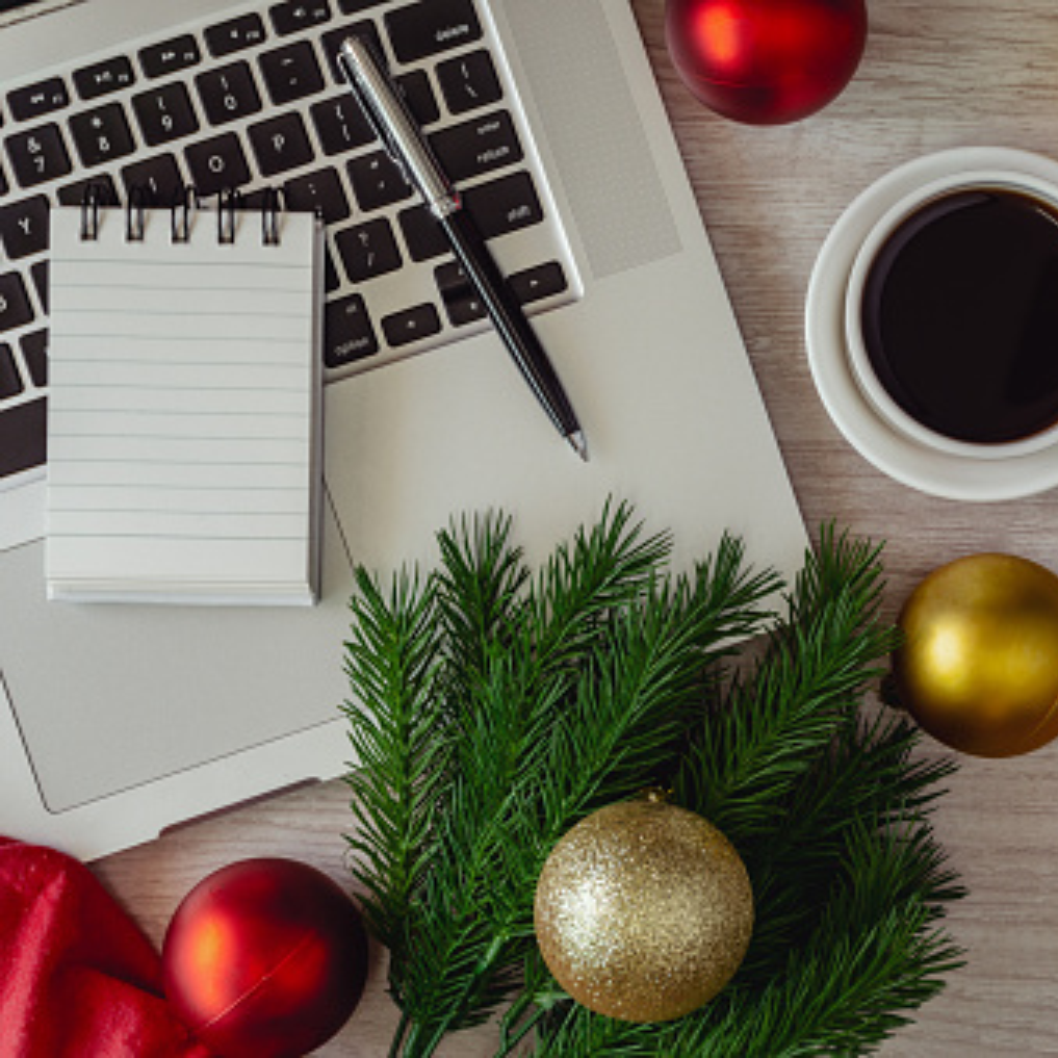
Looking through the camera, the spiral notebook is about 68.9 centimetres away.
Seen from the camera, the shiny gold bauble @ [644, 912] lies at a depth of 59.0 centimetres.
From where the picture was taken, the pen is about 68.6 centimetres away.
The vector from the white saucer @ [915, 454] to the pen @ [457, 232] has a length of 14.8 centimetres.
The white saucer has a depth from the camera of 69.3 centimetres.
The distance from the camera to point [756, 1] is 65.5 centimetres.
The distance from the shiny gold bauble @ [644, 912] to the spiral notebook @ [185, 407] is 21.5 centimetres.
